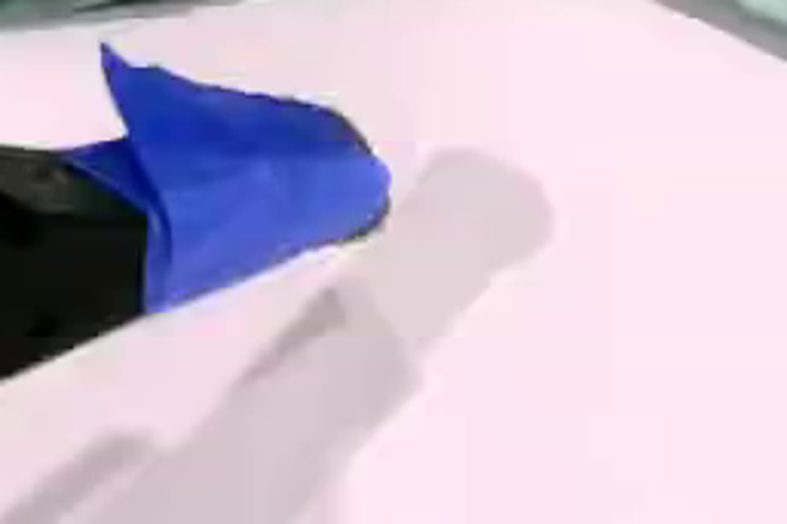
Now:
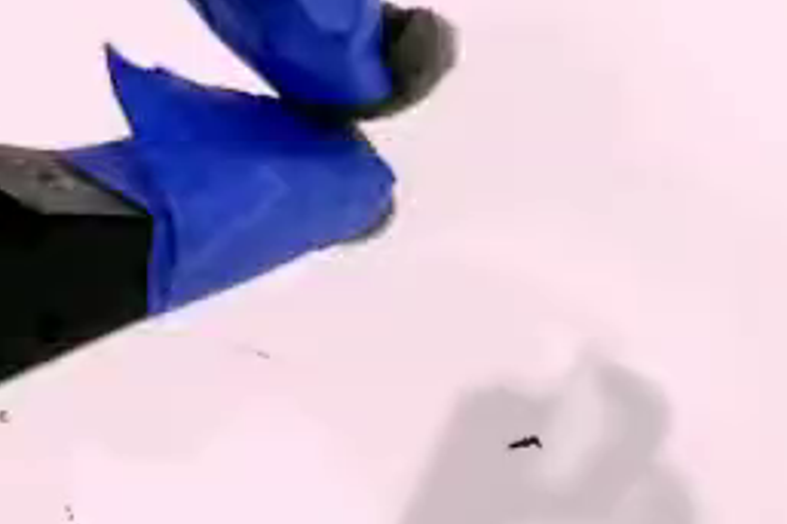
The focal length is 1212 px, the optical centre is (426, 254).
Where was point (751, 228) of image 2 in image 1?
[247, 32]
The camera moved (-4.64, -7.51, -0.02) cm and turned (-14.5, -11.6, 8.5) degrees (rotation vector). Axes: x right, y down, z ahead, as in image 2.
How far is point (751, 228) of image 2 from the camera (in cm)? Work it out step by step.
In image 1: (247, 32)
Lens distortion: small
With the camera's turn undone = (247, 32) rotated by (14.5, 11.6, -8.5) degrees = (433, -289)
Parallax in y = -289 - 228 = -517 px
Pixels from centre = -289 - 254 = -543 px
Depth = (focal length * move down - pixels from centre * move ahead) / parallax = (1212 * (-7.51) - (-543) * (-0.02)) / (-517) = (-9102.12 - 10.86) / (-517) = -9112.98 / (-517) = 17.6 cm
